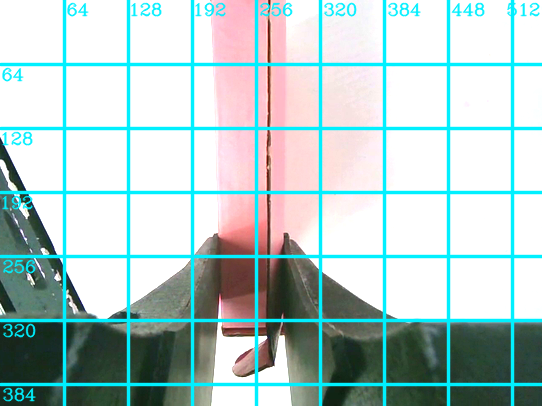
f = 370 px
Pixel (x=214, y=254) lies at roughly 4.8 in from the camera.
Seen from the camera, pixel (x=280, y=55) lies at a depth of 5.1 in.
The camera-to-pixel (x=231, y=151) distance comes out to 5.2 in.
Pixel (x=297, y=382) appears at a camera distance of 3.6 in.
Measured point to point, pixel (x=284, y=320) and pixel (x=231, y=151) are 2.4 in apart.
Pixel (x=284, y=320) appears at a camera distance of 4.9 in.
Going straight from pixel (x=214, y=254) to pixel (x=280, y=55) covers 2.9 in.
